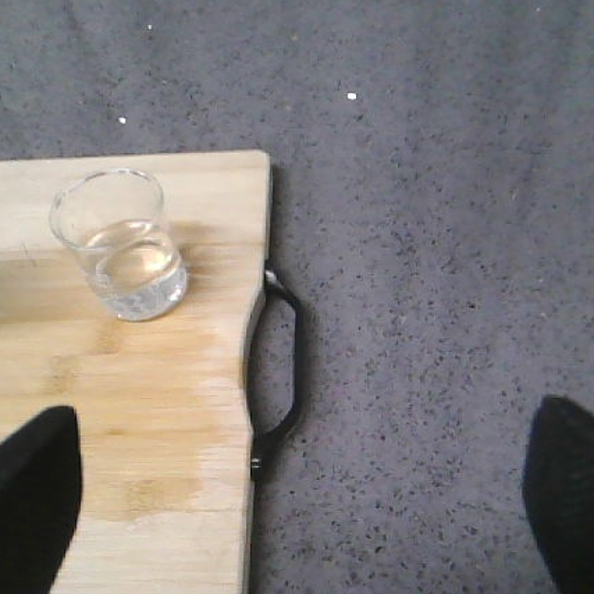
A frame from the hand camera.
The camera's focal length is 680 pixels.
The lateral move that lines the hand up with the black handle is 0.7 in to the left.
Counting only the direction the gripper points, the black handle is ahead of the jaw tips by 5.8 in.
